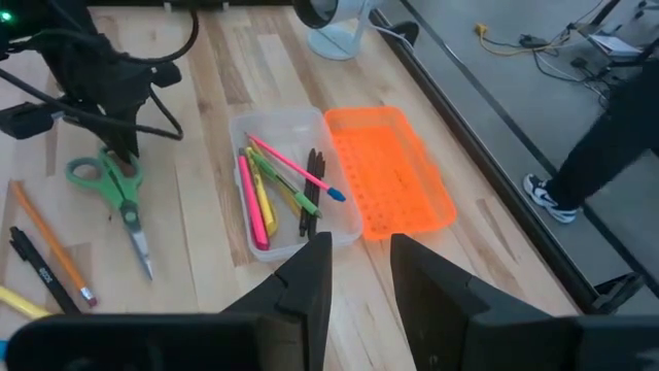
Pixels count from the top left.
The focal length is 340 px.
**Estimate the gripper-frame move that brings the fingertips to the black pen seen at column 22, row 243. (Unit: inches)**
In the end effector's own frame, reaching the black pen seen at column 22, row 243 takes a move of 12.9 inches left, 4.6 inches down and 8.0 inches forward.

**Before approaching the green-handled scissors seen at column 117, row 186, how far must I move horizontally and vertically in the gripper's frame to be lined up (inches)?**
Shift 10.5 inches left and 3.2 inches down.

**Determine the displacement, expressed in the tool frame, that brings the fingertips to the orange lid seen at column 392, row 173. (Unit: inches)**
It's 3.2 inches right, 3.8 inches down and 14.9 inches forward.

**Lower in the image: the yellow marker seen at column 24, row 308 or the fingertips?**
The yellow marker seen at column 24, row 308 is lower in the image.

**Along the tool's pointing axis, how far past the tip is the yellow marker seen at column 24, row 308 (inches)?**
6.1 inches ahead.

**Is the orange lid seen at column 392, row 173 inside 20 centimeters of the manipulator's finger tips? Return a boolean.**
false

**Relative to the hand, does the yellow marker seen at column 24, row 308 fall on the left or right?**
Should be left.

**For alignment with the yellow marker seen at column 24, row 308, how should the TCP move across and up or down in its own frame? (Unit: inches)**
It's 11.7 inches left and 6.2 inches down.

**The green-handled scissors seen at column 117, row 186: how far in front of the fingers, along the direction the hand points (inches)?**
Around 10.9 inches forward.

